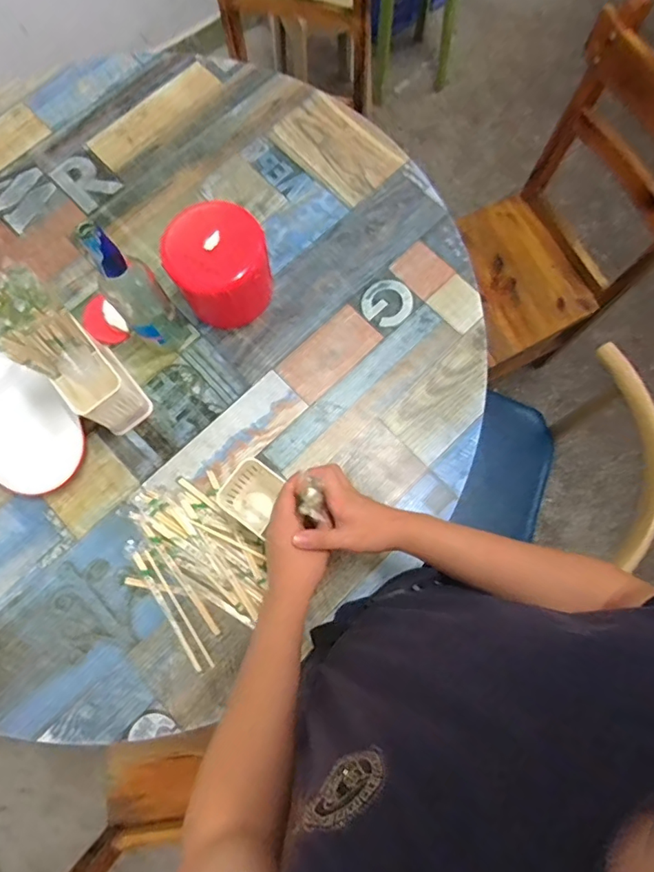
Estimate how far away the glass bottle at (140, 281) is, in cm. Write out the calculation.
Edge pixels: (83, 223), (178, 350)
True span ≈ 22.2 cm
Span in the image = √((178 − 83)² + (350 − 223)²) = 159 px
Focal length ≈ 500 px
Depth = focal length × true span ÷ span in the image = 500 × 22.2 ÷ 159 = 69.8 cm
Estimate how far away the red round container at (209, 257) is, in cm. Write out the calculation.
Edge pixels: (217, 200), (218, 329)
True span ≈ 20.3 cm
Span in the image = √((218 − 217)² + (329 − 200)²) = 129 px
Depth = focal length × true span ÷ span in the image = 500 × 20.3 ÷ 129 = 78.7 cm
